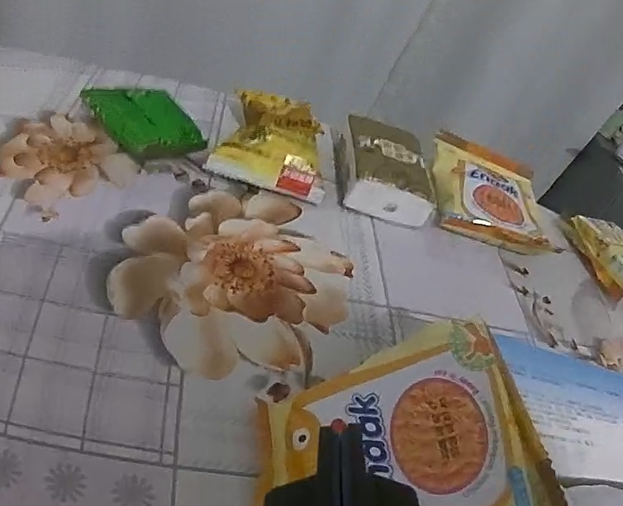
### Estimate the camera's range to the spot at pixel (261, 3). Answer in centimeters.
78.7

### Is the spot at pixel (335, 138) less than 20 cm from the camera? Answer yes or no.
No.

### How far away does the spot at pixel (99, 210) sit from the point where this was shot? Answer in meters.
0.240

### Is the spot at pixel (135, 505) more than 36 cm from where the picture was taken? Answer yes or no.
No.

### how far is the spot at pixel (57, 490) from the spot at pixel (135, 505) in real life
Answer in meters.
0.028

